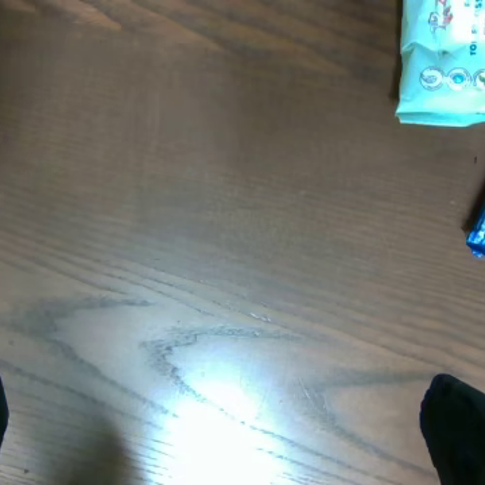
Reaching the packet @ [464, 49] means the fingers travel 15.2 centimetres to the right, 6.3 centimetres up and 21.2 centimetres forward.
